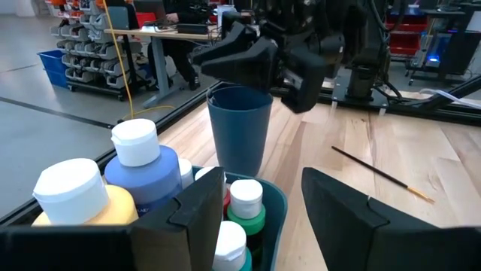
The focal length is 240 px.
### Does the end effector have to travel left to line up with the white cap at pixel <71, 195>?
Yes.

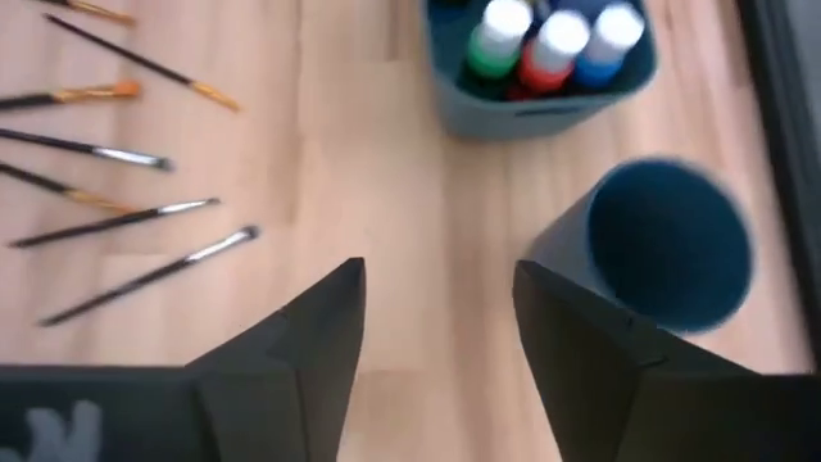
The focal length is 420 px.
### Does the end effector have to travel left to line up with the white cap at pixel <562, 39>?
No.

